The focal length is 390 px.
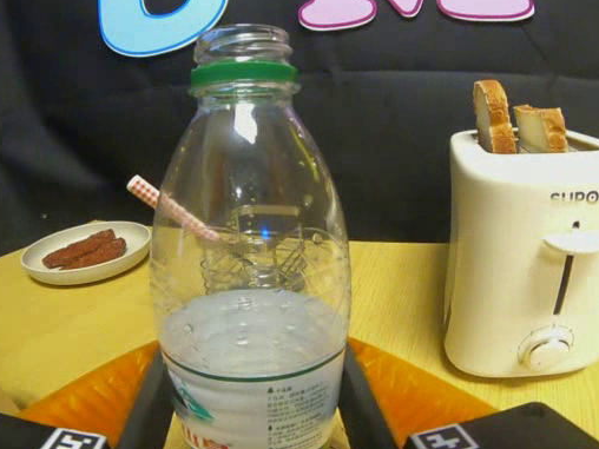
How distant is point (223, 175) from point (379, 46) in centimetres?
45.7

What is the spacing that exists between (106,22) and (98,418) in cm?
76.3

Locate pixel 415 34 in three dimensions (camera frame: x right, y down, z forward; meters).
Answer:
(0.161, -0.279, 0.435)

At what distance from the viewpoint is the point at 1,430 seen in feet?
0.197

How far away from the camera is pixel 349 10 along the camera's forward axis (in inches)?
17.53

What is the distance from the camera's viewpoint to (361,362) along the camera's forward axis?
13.0 cm

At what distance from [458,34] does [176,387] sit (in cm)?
52.1

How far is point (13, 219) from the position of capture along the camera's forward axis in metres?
0.818

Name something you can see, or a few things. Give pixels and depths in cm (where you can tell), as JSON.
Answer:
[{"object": "orange mat", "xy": [425, 397], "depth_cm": 10.3}, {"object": "clear plastic bottle", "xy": [250, 303]}, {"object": "wooden table", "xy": [24, 315], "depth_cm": 34.3}, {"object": "checked straw", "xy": [171, 209], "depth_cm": 10.1}, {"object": "white toaster", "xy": [542, 268], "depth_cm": 16.6}]

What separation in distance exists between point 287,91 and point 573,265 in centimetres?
16.7

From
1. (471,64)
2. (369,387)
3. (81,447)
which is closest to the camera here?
(81,447)

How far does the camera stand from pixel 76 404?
3.54 inches

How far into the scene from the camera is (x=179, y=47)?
547mm

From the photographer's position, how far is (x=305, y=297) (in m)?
0.104

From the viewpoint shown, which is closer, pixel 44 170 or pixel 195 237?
pixel 195 237

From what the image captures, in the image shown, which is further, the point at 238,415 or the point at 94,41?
the point at 94,41

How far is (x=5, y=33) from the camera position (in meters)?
0.662

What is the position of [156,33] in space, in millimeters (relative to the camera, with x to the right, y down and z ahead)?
(-239, -370, 548)
